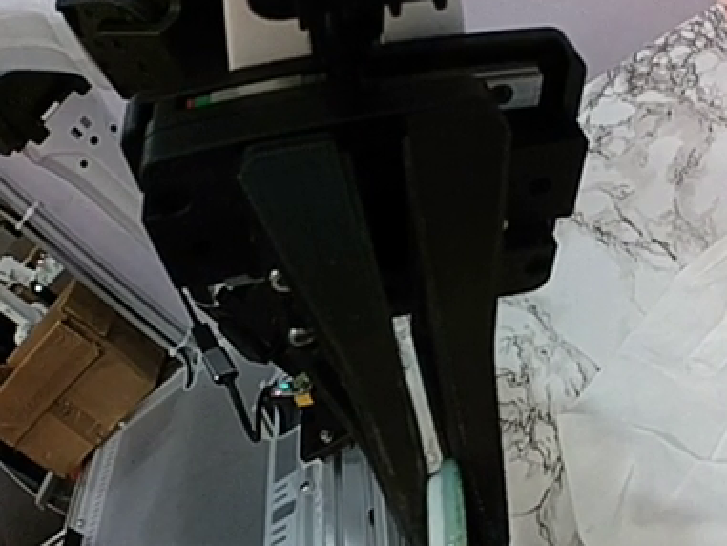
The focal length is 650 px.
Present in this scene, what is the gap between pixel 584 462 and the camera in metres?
0.32

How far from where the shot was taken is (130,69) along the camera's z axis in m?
0.23

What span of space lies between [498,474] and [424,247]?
0.04 m

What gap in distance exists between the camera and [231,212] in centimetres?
13.5

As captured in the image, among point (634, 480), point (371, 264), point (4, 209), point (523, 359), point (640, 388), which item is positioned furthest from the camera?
point (4, 209)

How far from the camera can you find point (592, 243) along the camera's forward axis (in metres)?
0.46

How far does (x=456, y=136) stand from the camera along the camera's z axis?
0.386ft

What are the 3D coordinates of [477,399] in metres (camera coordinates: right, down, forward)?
(0.019, 0.021, 0.105)

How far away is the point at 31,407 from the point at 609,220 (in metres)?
0.81

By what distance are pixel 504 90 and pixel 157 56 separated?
13.7 cm

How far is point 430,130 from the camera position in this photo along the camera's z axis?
11.8cm

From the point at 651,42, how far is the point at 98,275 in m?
0.71

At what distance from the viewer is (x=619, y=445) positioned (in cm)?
30.8

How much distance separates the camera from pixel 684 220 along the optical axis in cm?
41.5

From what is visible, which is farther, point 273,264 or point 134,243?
point 134,243

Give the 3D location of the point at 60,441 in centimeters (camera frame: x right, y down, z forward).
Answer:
(-46.7, 24.5, 89.7)

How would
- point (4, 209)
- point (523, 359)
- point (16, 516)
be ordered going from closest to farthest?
point (523, 359)
point (4, 209)
point (16, 516)

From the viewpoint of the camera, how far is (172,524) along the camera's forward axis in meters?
0.63

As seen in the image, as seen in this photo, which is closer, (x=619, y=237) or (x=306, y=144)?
(x=306, y=144)

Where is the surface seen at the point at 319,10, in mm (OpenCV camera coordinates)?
(-8, -42, 99)

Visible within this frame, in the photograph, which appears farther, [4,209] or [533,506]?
[4,209]

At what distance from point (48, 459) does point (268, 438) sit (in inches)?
20.19

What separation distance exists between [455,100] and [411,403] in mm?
57
